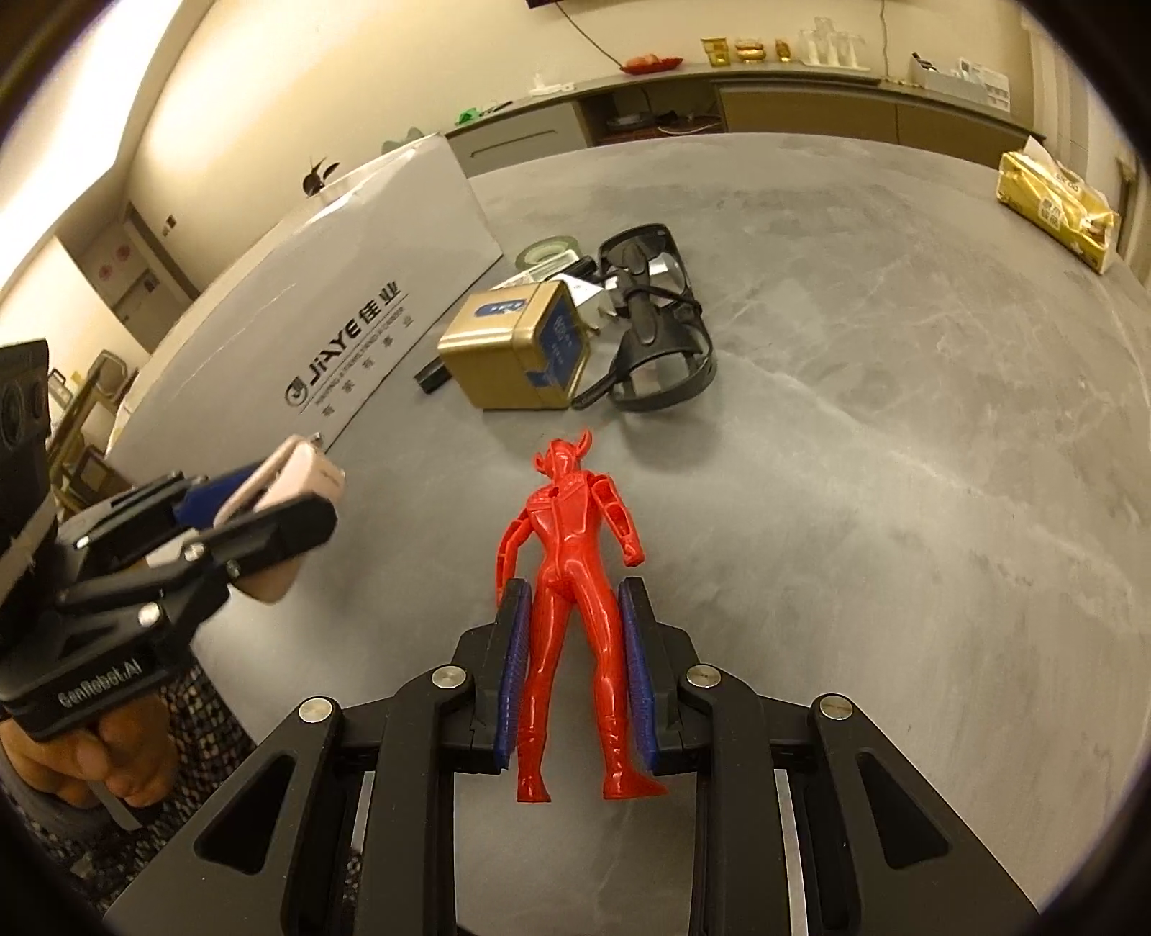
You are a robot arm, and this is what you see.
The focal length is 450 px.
What would you say the width of the box at pixel (513, 349) is? Measure in cm. Just the number.
7.0

Pick the farther one: the tape roll or the box at pixel (513, 349).
tape roll

